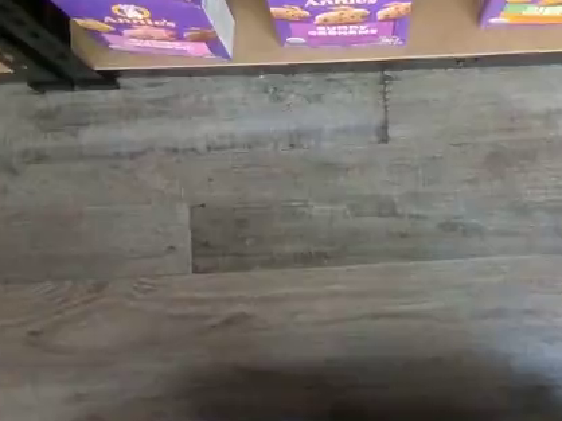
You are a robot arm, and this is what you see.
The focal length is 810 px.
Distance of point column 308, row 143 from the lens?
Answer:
Point column 308, row 143 appears at a camera distance of 96.9 centimeters.
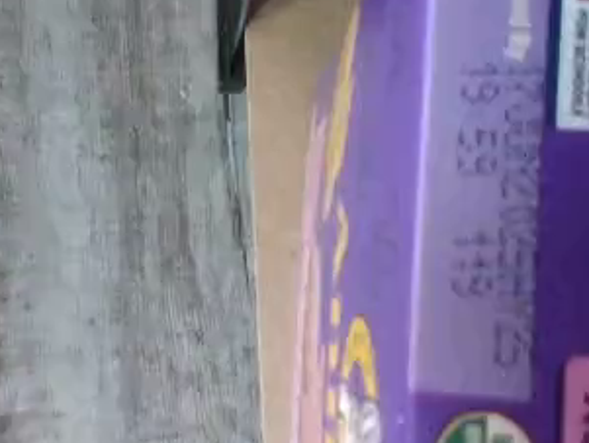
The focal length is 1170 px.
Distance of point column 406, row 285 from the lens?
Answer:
Point column 406, row 285 appears at a camera distance of 12.8 centimeters.
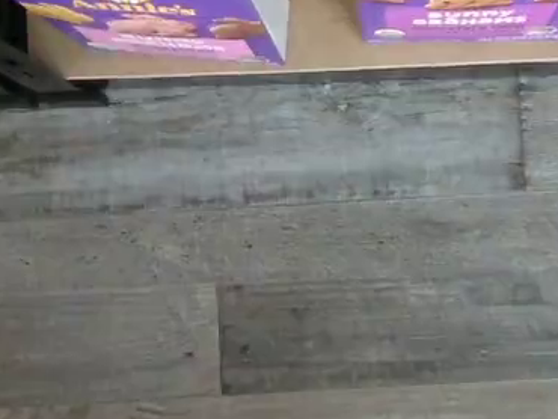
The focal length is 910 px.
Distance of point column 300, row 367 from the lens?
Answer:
Point column 300, row 367 appears at a camera distance of 68.7 centimeters.
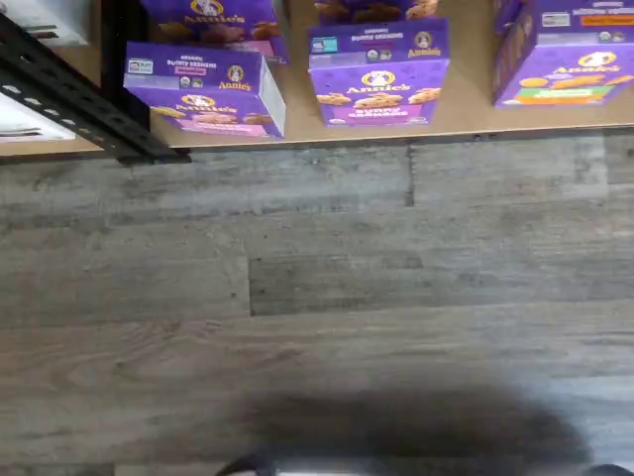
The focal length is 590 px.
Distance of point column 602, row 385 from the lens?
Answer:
Point column 602, row 385 appears at a camera distance of 79.7 centimeters.
